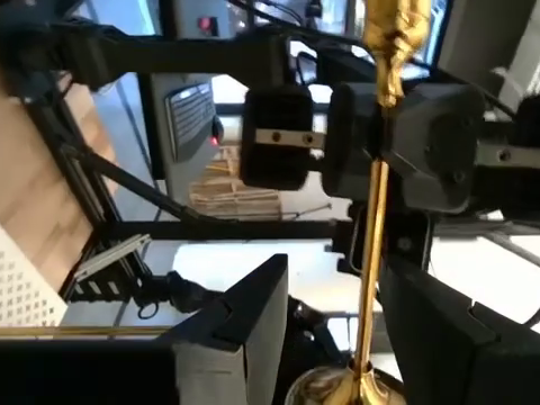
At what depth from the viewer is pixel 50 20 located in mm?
599

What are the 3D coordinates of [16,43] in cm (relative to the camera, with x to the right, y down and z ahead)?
(-36.3, -22.9, 55.2)

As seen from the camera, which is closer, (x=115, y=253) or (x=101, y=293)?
(x=115, y=253)

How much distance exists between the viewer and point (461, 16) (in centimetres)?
281.4

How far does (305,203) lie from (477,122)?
11.991ft

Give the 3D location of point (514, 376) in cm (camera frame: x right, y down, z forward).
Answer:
(3.3, 2.3, 4.6)

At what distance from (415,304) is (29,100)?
66.3 centimetres

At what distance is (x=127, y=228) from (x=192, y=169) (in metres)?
0.46

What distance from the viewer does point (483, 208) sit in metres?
0.20

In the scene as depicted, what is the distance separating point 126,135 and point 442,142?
2.81 metres

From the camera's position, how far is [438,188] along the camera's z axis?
0.18 meters

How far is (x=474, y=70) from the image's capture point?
3086 millimetres

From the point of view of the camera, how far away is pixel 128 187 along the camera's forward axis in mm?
689

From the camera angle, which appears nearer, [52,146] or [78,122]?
[52,146]

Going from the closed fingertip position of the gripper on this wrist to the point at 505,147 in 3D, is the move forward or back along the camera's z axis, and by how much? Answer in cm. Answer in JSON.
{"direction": "forward", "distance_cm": 7.6}

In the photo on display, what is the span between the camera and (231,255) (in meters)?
3.71

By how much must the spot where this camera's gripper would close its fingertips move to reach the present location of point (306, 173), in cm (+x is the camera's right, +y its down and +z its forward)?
(0.5, -3.9, 13.0)

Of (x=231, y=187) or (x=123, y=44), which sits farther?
(x=231, y=187)

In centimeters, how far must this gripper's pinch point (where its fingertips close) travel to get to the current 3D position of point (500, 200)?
14.1

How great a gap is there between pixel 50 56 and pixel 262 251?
3.27 m

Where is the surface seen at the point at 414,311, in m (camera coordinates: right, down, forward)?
(0.032, 0.024, 0.077)

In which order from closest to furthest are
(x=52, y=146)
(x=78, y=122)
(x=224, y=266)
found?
(x=52, y=146)
(x=78, y=122)
(x=224, y=266)

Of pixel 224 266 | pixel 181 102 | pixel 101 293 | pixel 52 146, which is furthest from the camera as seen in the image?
pixel 224 266

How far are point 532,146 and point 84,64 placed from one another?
564 mm

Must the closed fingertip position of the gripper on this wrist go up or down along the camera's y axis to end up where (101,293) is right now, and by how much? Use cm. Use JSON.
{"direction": "down", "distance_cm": 19.9}

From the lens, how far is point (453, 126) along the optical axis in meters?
0.17

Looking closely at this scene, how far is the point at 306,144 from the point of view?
228 mm
